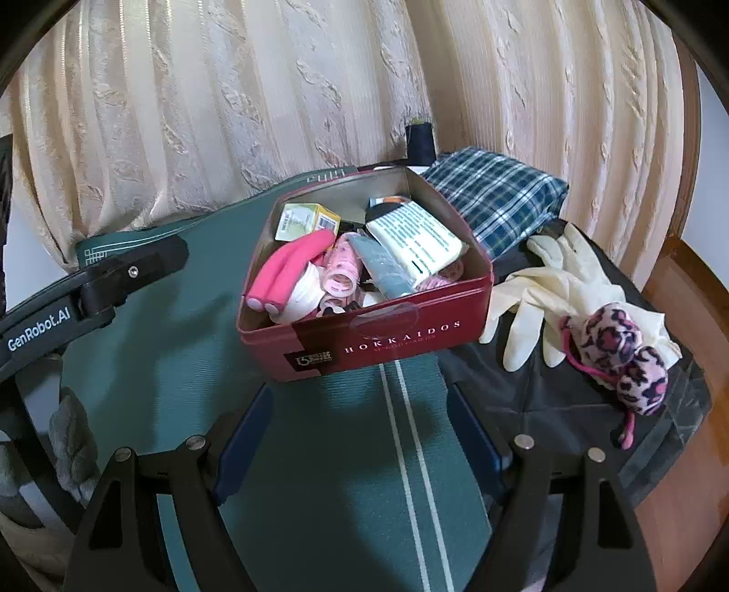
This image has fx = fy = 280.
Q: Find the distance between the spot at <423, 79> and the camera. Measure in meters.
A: Depth: 0.429 meters.
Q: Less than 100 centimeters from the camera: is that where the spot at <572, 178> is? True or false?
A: true
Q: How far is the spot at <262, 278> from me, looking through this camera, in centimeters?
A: The depth is 19.8 centimeters.
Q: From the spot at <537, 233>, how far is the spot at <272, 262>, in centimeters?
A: Around 27.8 centimeters.
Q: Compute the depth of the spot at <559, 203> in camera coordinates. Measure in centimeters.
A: The camera is 23.0 centimeters from the spot at <559, 203>.
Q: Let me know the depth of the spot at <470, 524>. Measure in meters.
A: Approximately 0.110 meters.
